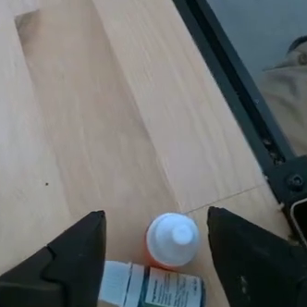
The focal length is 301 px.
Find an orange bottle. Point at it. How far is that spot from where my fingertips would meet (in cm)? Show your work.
Where the fingertips would meet: pixel (155, 216), depth ≈ 11.0 cm
Orange bottle: pixel (172, 240), depth ≈ 9.1 cm
Forward = object depth − fingertip depth = 9.1 − 11.0 = -1.9 cm
Right of the fingertips ≈ 0.4 cm
Down from the fingertips ≈ 0.4 cm
Distance = √(forward² + right² + down²) = √((-1.9)² + 0.4² + 0.4²) = 2.0 cm
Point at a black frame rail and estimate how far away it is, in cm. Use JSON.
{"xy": [236, 96], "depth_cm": 15.3}
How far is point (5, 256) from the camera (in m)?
0.126
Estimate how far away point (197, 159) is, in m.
0.141
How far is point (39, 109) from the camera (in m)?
0.148
